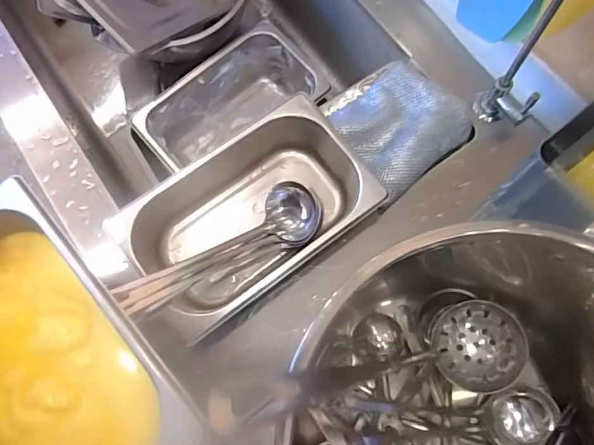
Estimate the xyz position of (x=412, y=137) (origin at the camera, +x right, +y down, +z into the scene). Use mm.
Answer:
(127, -94, 522)

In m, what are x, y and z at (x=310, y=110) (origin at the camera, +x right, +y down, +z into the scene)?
(0.015, -0.123, 0.522)

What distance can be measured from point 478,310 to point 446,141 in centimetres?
19.1

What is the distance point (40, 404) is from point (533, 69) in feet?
1.793

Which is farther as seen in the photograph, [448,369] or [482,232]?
[448,369]

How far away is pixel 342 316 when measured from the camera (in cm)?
48.8

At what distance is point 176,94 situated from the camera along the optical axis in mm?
701

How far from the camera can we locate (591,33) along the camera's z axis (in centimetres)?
45.0

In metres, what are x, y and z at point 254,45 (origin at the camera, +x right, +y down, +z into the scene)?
(-0.065, -0.274, 0.732)

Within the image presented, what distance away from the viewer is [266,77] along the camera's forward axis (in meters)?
0.782

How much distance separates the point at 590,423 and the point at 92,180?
0.560 m

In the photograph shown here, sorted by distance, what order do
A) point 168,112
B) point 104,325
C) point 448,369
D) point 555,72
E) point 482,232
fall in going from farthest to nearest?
1. point 168,112
2. point 555,72
3. point 448,369
4. point 104,325
5. point 482,232

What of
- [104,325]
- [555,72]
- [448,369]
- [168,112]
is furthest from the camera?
[168,112]

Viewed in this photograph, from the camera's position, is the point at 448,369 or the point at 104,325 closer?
the point at 104,325

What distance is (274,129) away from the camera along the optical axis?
1.740 ft

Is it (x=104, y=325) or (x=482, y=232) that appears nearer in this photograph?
(x=482, y=232)

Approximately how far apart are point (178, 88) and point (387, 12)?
1.026ft

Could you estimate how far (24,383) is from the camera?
13.72 inches

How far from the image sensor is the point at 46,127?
567 millimetres

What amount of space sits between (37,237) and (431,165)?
1.297 feet

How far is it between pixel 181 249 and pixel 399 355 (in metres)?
0.265

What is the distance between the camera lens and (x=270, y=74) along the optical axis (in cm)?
77.8

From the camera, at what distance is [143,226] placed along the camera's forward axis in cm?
51.2
